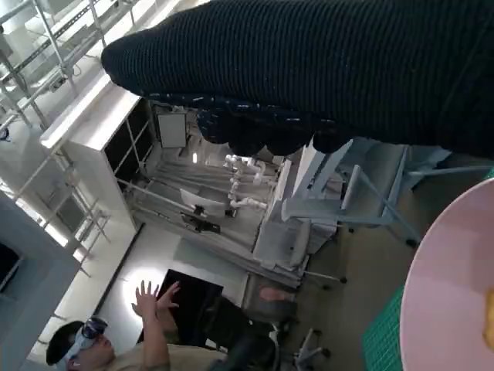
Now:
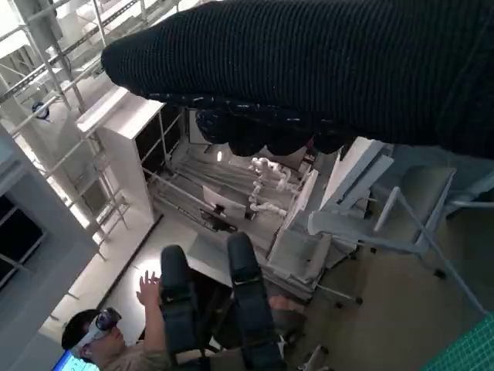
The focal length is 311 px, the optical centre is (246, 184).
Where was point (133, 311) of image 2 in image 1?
[124, 322]
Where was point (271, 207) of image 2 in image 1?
[251, 202]
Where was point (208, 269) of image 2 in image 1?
[196, 270]
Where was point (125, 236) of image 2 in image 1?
[107, 249]
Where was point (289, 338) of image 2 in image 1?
[283, 326]
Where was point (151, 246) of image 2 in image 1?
[136, 256]
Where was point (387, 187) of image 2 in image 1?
[352, 167]
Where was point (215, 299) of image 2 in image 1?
[208, 299]
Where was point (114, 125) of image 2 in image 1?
[81, 138]
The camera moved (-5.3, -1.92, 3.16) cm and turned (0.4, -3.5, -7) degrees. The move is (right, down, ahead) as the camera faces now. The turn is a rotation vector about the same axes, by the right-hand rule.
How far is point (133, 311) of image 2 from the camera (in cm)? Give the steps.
In image 1: (124, 322)
Lens distortion: small
Corrected for the turn = (124, 322) rotated by (-0.4, 3.5, 7) degrees = (130, 307)
Parallax in y = 307 − 311 = -4 px, too small to triangulate
Estimated depth ≈ 400.3 cm
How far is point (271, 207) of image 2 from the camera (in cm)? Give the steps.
In image 1: (251, 202)
Lens distortion: small
Corrected for the turn = (251, 202) rotated by (-0.4, 3.5, 7) degrees = (268, 206)
Parallax in x = 268 − 271 = -3 px, too small to triangulate
Estimated depth ≈ 441.3 cm
